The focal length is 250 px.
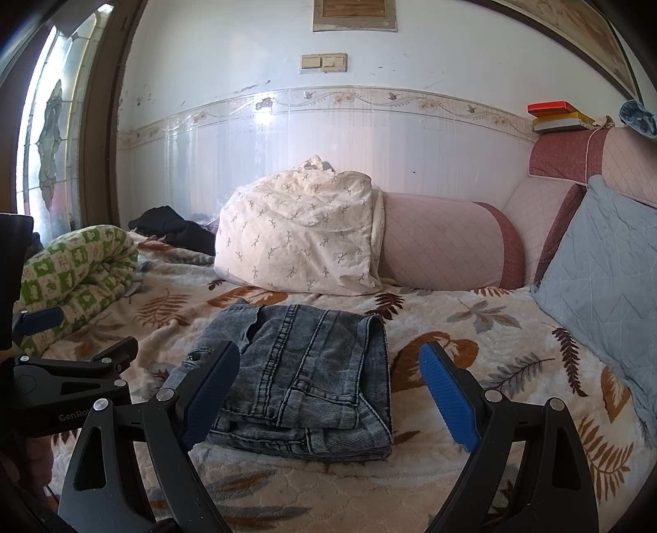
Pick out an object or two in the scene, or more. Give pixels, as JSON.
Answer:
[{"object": "blue-grey cushion", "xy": [604, 279]}]

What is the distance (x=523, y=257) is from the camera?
1.843 ft

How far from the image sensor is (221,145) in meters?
0.843

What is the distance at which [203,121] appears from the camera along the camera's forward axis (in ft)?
2.675

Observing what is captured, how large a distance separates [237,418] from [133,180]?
1.353 meters

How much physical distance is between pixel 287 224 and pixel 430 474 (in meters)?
0.493

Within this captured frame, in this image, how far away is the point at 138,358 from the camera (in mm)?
268

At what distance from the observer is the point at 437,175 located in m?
0.767

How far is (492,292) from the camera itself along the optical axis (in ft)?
1.735

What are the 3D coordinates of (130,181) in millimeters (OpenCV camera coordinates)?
(-1032, -490, 960)

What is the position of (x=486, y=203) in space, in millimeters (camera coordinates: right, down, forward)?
(558, -248, 730)

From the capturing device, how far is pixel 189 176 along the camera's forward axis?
0.906 m

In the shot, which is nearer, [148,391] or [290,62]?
[148,391]

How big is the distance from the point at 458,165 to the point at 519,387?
757mm

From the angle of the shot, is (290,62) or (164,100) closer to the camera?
(290,62)

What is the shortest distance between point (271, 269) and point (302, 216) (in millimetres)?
135

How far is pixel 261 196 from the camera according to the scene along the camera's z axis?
0.584 m
